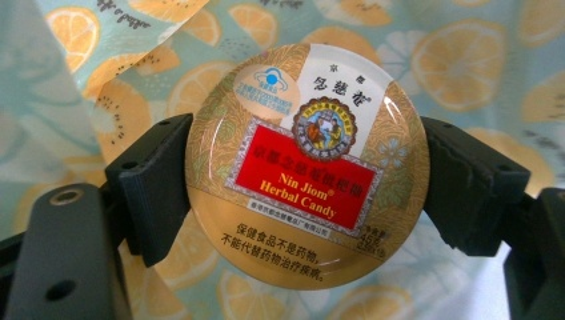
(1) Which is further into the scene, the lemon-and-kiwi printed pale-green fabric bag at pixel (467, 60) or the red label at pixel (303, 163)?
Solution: the lemon-and-kiwi printed pale-green fabric bag
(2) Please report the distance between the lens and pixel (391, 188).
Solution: 7.4 cm
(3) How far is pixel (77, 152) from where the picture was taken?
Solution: 13.8 cm
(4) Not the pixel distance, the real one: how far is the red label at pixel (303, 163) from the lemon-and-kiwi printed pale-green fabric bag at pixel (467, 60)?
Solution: 14.2 cm
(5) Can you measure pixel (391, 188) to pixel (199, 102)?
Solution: 10.8 cm
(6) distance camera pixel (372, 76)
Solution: 7.4 cm
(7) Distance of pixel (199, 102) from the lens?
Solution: 14.7 cm
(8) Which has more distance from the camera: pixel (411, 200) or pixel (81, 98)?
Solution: pixel (81, 98)
